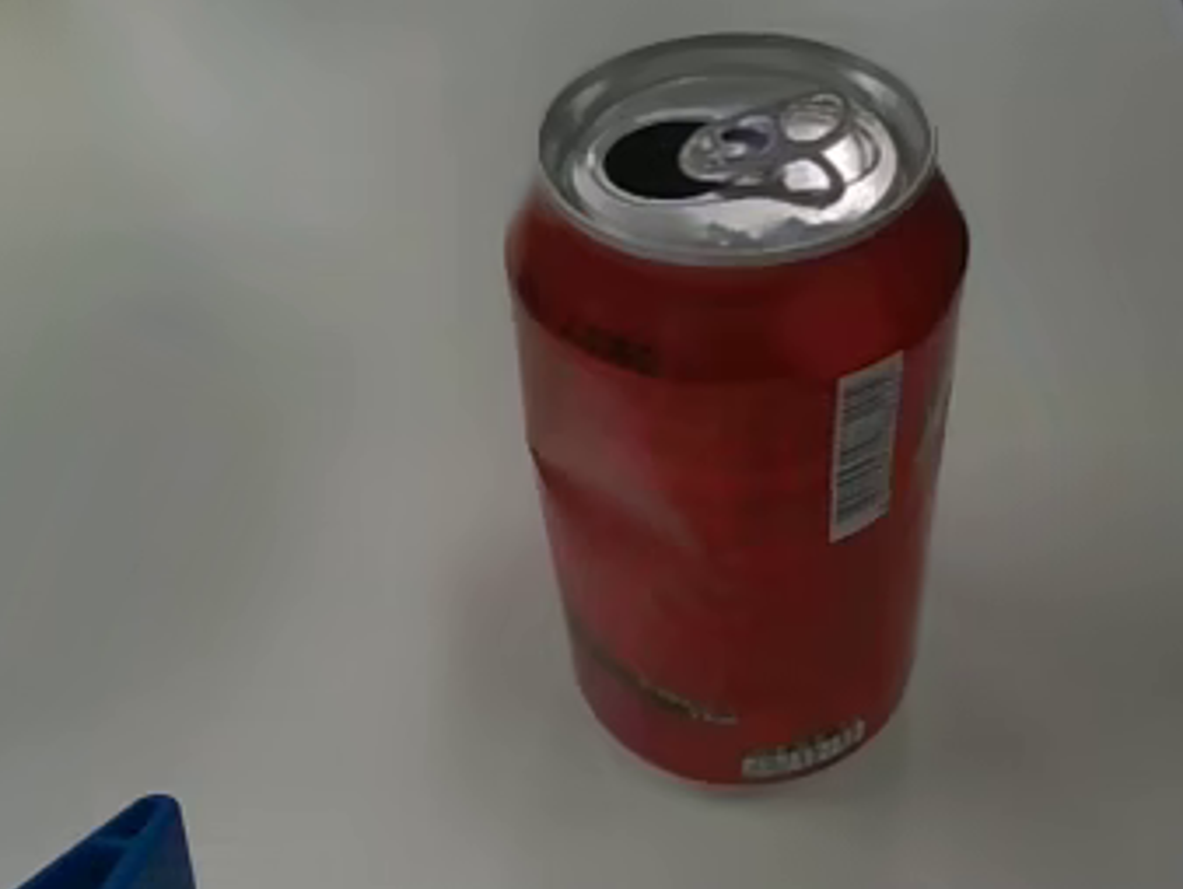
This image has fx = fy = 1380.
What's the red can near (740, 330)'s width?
About 6.1 cm, judging by the image.
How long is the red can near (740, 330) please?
Probably 12.7 cm.
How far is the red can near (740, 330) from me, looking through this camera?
17.3 cm from the camera.
